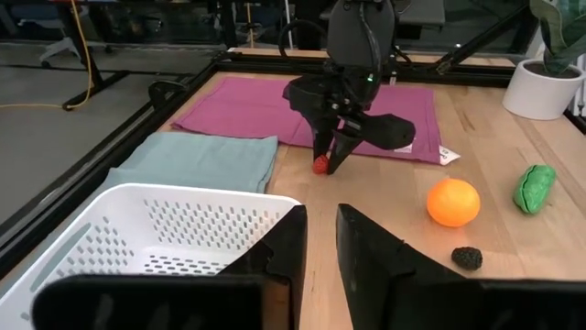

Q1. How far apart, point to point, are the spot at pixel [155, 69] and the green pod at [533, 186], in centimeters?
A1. distance from the spot at pixel [155, 69] to the green pod at [533, 186] is roughly 326.1 cm

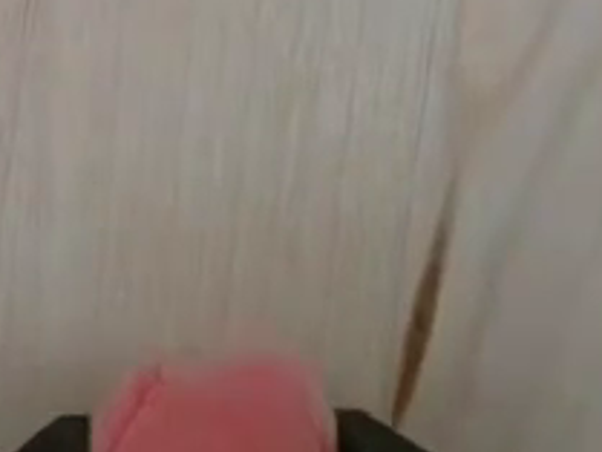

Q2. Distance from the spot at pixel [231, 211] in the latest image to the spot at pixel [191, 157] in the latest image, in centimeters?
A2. The segment joining the spot at pixel [191, 157] in the latest image and the spot at pixel [231, 211] in the latest image has a length of 0.8 cm.

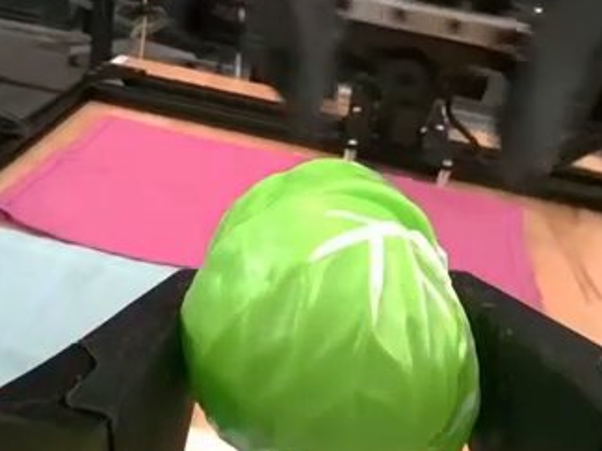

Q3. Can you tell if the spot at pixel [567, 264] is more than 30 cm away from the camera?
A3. yes

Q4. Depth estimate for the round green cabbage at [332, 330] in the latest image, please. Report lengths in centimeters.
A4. Seen from the camera, the round green cabbage at [332, 330] in the latest image lies at a depth of 7.3 cm.

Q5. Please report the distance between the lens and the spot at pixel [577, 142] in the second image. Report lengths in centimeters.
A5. The z-distance from the camera to the spot at pixel [577, 142] in the second image is 11.8 cm.

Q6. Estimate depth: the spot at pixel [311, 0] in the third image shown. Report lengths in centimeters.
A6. From where the picture was taken, the spot at pixel [311, 0] in the third image shown is about 18.4 cm away.

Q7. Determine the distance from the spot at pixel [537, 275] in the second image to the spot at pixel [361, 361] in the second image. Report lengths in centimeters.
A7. The vector from the spot at pixel [537, 275] in the second image to the spot at pixel [361, 361] in the second image has a length of 2.3 cm.

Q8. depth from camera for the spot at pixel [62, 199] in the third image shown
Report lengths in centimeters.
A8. The picture puts the spot at pixel [62, 199] in the third image shown at a depth of 49.8 cm.

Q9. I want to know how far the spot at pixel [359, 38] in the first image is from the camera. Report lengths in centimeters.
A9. The spot at pixel [359, 38] in the first image is at a depth of 27.8 cm.

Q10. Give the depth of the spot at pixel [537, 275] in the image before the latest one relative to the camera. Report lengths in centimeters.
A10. From the lens, the spot at pixel [537, 275] in the image before the latest one is about 11.7 cm away.

